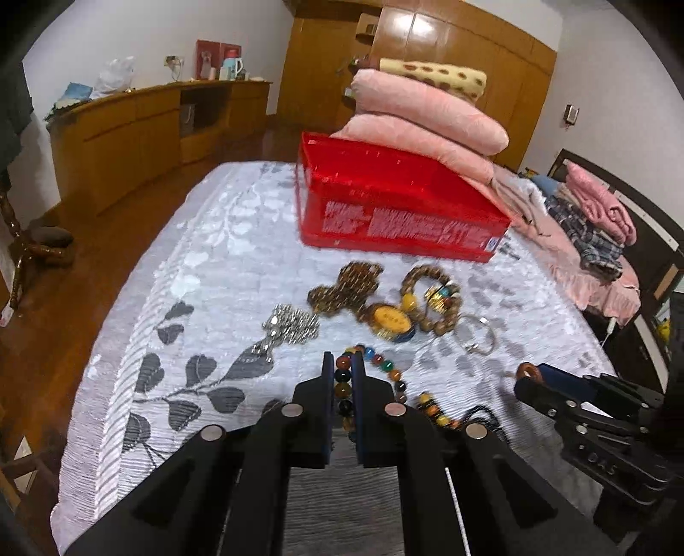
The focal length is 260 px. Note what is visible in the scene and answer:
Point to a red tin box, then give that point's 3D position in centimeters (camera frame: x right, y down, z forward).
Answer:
(393, 205), at (4.6, -7.7, 22.5)

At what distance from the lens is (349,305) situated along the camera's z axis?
193 mm

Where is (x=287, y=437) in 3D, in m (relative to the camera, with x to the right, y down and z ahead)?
(-0.016, 0.044, 0.069)

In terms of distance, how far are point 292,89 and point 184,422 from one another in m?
4.140

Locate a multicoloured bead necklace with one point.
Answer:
(387,368)

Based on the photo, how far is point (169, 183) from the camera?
49.43 inches

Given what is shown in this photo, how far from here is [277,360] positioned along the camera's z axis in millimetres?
153

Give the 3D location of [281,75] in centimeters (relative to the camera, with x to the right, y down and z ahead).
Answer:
(-87.4, -313.0, 278.0)

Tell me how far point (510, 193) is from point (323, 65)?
336.4 centimetres

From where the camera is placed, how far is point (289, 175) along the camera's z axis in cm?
37.0

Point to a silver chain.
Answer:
(290,322)

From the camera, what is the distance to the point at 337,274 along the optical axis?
22.4 centimetres

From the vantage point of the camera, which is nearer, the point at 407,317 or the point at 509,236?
the point at 407,317

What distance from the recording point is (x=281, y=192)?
1.048 ft

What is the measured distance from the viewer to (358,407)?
85 millimetres

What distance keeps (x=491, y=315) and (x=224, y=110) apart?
90.81 inches

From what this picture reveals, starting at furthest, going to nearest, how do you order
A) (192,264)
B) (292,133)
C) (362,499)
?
1. (292,133)
2. (192,264)
3. (362,499)

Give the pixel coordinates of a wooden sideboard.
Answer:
[128, 127]

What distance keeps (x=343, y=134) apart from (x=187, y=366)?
102.1 cm

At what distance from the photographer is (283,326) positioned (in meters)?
0.166

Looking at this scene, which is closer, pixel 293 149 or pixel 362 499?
pixel 362 499
